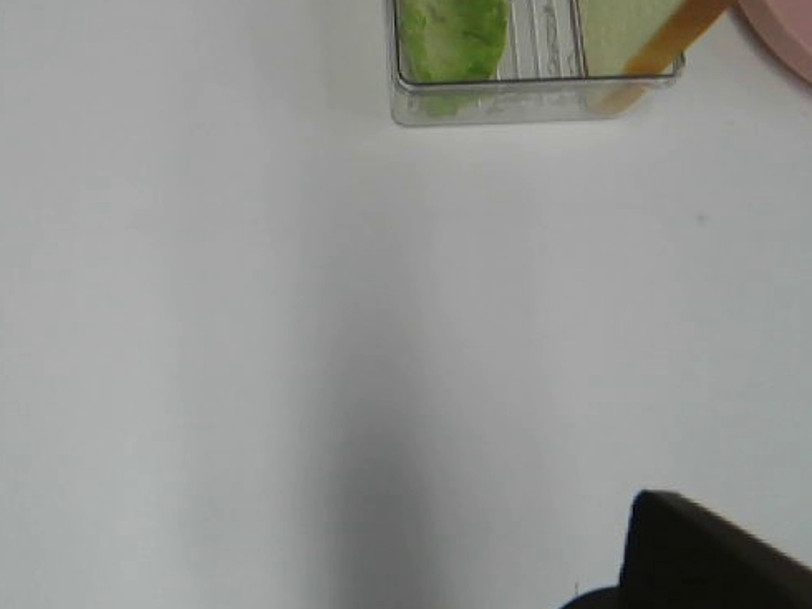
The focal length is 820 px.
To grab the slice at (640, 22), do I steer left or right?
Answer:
From what I can see, right.
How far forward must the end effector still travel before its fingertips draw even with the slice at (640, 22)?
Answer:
11.4 inches in the pointing direction.
